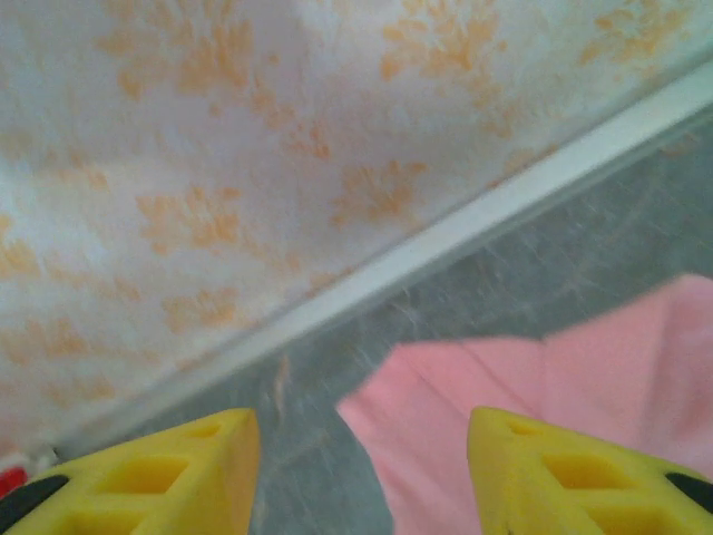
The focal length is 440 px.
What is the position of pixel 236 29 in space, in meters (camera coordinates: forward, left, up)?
(0.140, 0.040, 0.076)

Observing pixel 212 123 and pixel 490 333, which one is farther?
pixel 490 333

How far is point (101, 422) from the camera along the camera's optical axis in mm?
372

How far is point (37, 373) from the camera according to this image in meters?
0.29

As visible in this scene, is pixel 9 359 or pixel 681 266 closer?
pixel 681 266

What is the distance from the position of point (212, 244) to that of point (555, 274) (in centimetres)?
17.4

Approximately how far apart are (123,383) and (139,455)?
12.54 inches

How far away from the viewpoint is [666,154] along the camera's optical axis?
0.648ft

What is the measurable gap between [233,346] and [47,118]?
20.0 cm

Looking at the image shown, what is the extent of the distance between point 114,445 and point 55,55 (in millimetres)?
327

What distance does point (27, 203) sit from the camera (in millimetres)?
174

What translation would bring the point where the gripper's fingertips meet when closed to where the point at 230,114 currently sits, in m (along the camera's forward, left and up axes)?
(0.073, 0.050, 0.092)

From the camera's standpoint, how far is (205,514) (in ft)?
0.21

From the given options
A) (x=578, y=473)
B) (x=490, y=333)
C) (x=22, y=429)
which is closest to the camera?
(x=578, y=473)

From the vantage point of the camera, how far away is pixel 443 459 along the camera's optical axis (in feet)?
0.70

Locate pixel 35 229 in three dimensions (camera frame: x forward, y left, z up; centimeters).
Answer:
(18.6, 14.0, 1.5)

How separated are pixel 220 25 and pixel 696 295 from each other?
0.20 metres

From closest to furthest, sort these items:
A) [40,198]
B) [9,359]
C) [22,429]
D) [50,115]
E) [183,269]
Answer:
[50,115] → [40,198] → [183,269] → [9,359] → [22,429]

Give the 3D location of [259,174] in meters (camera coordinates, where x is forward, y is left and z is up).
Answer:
(0.197, 0.046, 0.040)

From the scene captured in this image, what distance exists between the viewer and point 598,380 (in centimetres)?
18.6

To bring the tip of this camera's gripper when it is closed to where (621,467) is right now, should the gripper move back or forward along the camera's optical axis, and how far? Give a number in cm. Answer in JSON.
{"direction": "back", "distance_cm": 2.8}

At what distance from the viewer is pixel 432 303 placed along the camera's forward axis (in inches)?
9.40

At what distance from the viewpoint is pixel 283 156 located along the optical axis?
19.2cm

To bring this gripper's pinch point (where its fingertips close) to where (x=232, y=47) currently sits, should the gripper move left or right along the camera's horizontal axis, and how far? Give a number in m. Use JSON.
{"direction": "left", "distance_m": 0.043}

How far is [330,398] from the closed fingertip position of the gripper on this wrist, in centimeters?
17.1

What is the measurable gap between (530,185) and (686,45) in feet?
0.30
